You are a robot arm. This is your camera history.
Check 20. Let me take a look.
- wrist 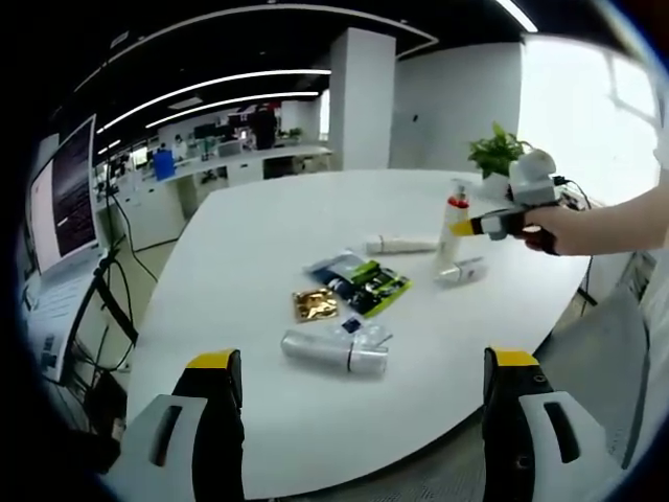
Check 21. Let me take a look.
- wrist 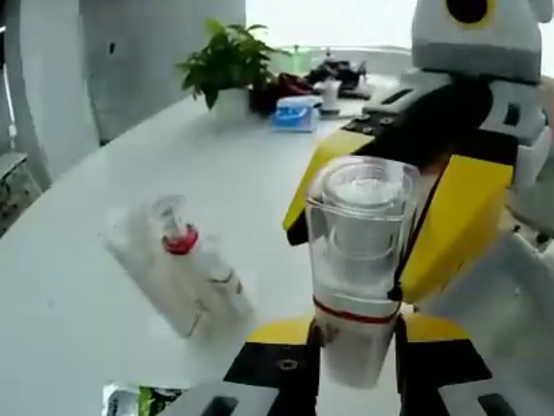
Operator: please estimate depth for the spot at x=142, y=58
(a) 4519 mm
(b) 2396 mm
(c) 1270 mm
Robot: b
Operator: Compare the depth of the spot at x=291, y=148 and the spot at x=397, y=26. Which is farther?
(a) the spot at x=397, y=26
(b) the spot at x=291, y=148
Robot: a
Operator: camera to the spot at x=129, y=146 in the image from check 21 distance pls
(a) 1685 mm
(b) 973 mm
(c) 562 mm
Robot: b
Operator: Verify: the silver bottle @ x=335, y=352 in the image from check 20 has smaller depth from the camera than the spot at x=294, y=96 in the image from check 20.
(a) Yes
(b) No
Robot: a
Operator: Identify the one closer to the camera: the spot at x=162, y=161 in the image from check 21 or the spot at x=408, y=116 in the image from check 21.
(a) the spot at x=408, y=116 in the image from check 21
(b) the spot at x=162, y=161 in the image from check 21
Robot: a
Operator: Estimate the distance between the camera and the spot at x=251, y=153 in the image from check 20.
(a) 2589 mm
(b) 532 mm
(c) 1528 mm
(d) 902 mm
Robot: a
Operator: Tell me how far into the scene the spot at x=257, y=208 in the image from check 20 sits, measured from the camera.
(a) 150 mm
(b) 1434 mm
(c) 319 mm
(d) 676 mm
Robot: d
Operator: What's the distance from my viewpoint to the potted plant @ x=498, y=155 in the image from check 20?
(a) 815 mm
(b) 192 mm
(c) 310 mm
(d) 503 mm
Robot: a
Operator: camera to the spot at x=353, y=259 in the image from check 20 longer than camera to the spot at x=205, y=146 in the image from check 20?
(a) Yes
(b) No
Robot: b
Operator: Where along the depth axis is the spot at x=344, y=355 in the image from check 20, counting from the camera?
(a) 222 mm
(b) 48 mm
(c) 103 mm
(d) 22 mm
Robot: a
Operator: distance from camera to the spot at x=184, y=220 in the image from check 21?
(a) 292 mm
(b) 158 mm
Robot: a
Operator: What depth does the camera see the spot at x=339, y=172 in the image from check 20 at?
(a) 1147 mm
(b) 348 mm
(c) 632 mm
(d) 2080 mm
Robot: a
